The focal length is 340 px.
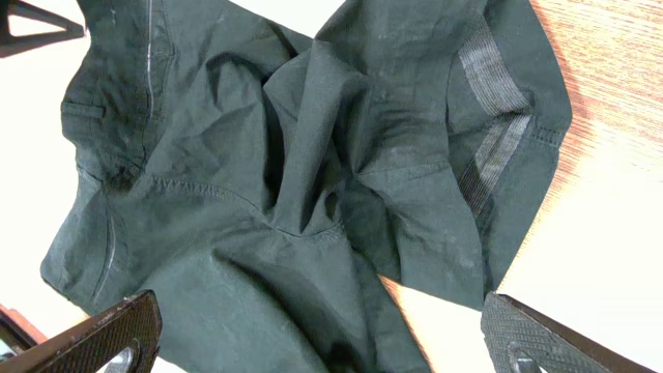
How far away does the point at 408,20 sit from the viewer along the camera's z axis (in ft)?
0.72

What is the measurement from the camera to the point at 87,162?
0.37 m

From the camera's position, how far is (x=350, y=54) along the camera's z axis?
0.754 ft

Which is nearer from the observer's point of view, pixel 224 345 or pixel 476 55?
pixel 476 55

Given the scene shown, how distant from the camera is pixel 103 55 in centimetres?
33.7

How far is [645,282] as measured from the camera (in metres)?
0.22

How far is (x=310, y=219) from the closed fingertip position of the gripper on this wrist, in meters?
0.13

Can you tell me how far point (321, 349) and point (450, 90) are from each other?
0.23m

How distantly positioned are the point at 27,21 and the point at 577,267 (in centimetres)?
61.6

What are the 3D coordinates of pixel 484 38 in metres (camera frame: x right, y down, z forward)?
(0.108, -0.101, 0.230)

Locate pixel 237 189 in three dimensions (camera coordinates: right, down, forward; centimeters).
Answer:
(-7.6, 0.3, 28.3)

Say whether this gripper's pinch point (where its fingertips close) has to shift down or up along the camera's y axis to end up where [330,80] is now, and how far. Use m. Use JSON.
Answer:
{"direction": "up", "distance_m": 0.098}

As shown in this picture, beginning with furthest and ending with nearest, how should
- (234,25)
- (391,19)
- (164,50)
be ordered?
(164,50)
(234,25)
(391,19)

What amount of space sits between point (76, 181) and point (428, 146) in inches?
16.52

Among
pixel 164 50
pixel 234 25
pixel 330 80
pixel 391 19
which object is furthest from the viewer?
pixel 164 50

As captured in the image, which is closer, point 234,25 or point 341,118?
point 341,118

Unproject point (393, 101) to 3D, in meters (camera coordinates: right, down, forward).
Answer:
(0.048, -0.063, 0.250)

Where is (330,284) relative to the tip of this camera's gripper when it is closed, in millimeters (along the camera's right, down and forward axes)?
(2, 39, 158)

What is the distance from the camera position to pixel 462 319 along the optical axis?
0.862ft

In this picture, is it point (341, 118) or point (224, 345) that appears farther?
point (224, 345)

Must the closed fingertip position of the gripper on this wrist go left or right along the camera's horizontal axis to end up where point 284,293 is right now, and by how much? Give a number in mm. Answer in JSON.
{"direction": "left", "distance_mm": 36}

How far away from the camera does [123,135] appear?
1.126 ft

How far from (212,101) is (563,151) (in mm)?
261

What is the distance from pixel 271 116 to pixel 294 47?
7.3 cm

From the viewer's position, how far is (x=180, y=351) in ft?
1.14

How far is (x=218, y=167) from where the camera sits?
286mm

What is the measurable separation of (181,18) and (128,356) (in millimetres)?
320
